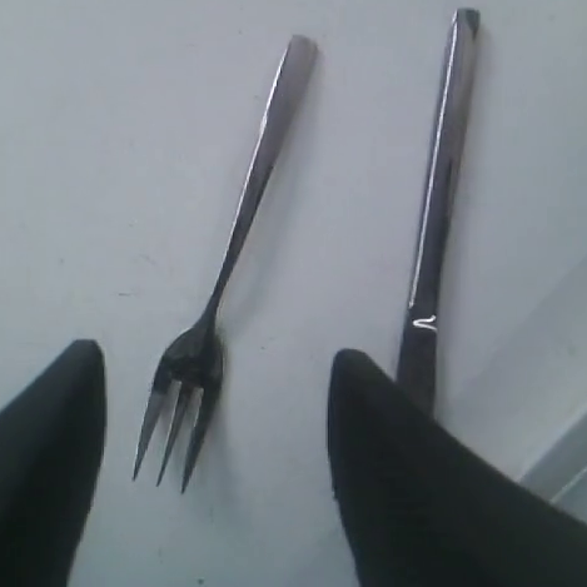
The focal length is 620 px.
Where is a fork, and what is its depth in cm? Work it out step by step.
Pixel: (192, 362)
Edge pixels: (157, 483), (290, 39)
Size in the image = sqrt((290 - 157)**2 + (483 - 39)**2) = 463 px
True size ~ 16.9 cm
Distance from the camera = focal length * true size / size in the image = 620 * 16.9 / 463 = 22.6 cm
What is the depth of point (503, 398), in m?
0.23
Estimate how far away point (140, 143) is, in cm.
23.0
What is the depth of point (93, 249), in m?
0.23
